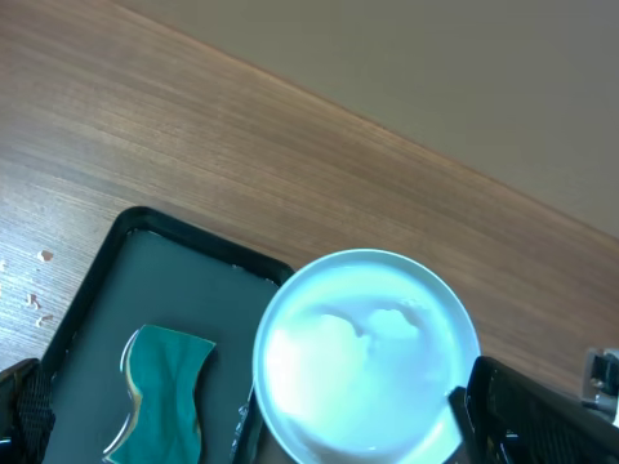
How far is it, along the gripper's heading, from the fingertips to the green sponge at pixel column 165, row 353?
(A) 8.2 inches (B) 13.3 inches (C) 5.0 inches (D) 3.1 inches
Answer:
(A) 8.2 inches
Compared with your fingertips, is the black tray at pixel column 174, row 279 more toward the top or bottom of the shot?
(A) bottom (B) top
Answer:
(B) top
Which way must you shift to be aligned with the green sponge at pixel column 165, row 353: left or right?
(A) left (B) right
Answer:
(A) left
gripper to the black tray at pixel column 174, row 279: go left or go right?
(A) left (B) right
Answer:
(A) left
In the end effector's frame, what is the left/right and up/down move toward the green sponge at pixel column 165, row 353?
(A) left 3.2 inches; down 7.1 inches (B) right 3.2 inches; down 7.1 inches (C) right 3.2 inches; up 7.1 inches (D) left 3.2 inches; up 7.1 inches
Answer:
(A) left 3.2 inches; down 7.1 inches
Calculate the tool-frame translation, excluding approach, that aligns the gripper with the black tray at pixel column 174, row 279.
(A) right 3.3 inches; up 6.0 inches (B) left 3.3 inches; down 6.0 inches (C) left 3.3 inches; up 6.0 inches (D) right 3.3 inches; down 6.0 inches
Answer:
(B) left 3.3 inches; down 6.0 inches
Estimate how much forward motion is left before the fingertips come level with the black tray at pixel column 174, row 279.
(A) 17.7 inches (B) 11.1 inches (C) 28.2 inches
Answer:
(B) 11.1 inches
